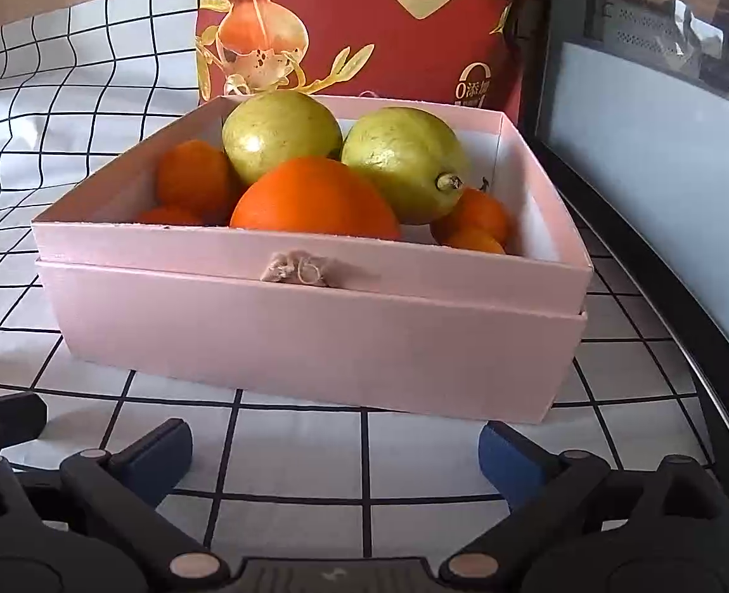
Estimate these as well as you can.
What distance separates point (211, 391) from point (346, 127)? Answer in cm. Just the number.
20.1
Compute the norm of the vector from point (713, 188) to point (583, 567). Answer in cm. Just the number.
17.3
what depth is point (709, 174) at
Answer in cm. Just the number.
15.5
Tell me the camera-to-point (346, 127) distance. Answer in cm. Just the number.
30.0
